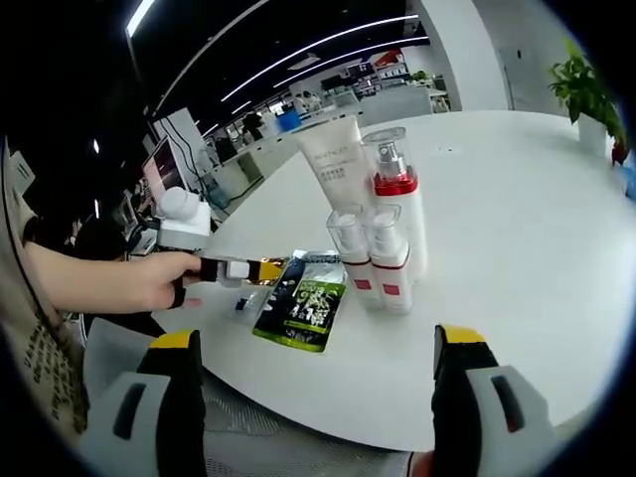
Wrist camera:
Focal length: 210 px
Operator: depth of the tube near x=336, y=159
Answer in millimetres. Roughly is fine.
Robot: 174 millimetres
Operator: Check if the surface at x=446, y=160 is closer to camera than the surface at x=336, y=114. Yes or no?
Robot: yes
Operator: Is the surface at x=212, y=166 out past 2000 millimetres from the camera? Yes or no?
Robot: yes
Operator: between the surface at x=368, y=105 and the surface at x=347, y=66 which is further from camera
Robot: the surface at x=347, y=66
